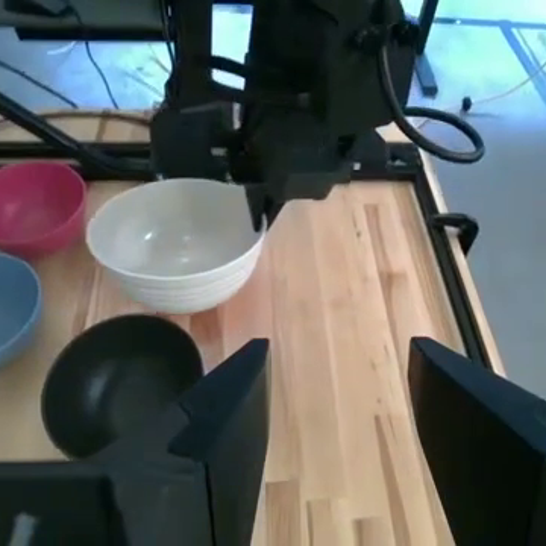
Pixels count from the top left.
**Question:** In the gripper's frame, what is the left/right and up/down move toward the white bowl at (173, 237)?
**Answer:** Left 12.8 cm, down 7.5 cm.

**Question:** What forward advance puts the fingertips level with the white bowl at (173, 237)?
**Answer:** 34.7 cm.

